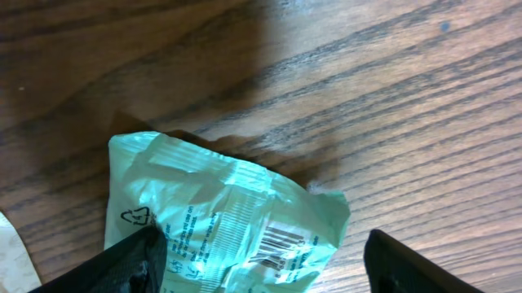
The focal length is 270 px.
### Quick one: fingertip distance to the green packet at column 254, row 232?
Roughly 1.2 centimeters.

